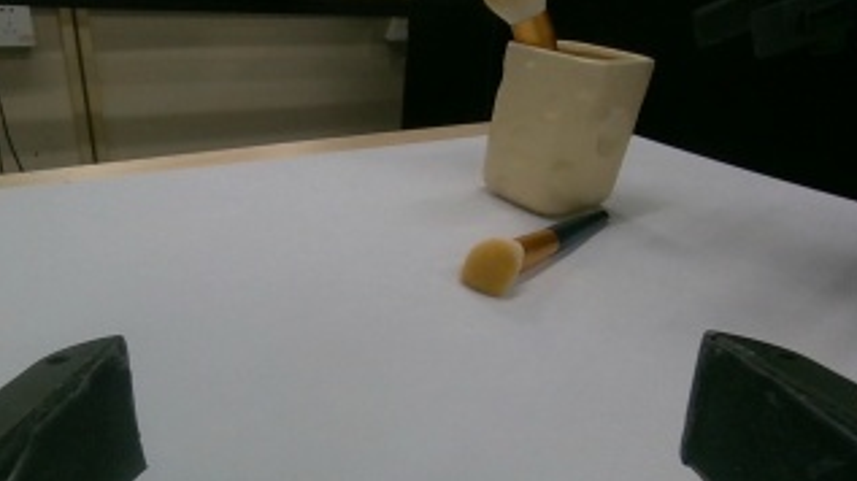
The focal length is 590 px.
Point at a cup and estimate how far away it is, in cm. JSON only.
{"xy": [566, 122], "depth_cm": 38.9}
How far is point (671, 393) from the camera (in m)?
0.261
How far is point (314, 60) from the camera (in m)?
1.650
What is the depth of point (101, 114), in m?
1.411
